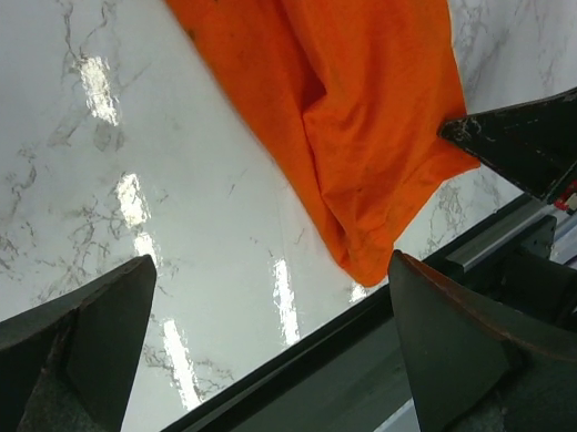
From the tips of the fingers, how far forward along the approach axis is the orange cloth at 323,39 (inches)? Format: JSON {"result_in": 4.7}
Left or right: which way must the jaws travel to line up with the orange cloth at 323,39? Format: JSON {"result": "right"}
